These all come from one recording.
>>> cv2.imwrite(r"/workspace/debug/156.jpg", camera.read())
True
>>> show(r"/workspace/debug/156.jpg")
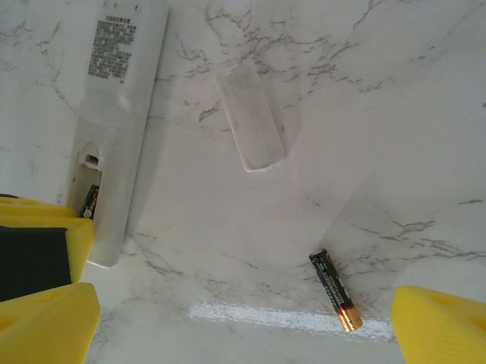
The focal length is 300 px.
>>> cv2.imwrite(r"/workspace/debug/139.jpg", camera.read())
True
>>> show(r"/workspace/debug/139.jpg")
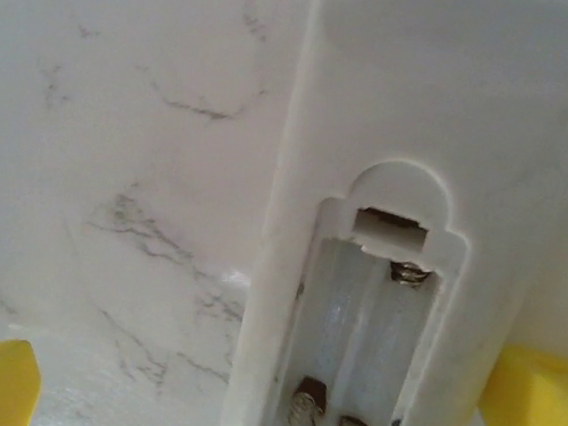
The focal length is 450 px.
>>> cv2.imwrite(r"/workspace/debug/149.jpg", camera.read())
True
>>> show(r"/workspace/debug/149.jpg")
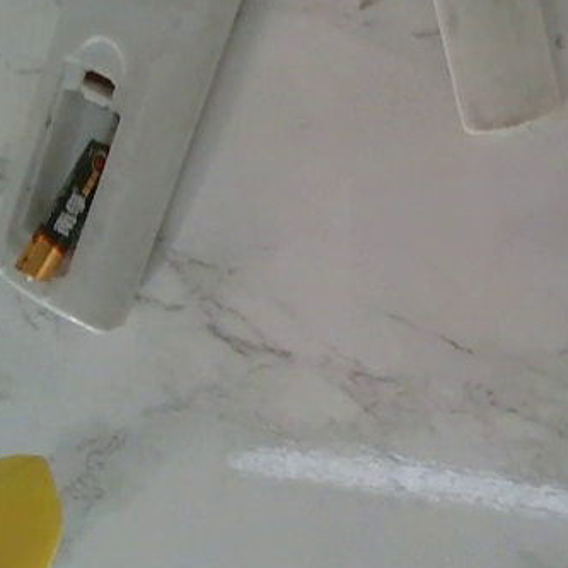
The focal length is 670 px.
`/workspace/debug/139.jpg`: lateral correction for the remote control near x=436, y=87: right
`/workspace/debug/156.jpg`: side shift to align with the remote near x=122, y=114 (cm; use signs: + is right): -7.6
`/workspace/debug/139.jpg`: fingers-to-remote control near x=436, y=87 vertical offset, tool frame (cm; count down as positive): -5.8
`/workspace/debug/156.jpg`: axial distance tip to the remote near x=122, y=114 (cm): 11.6
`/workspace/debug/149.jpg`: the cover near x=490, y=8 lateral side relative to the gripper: right
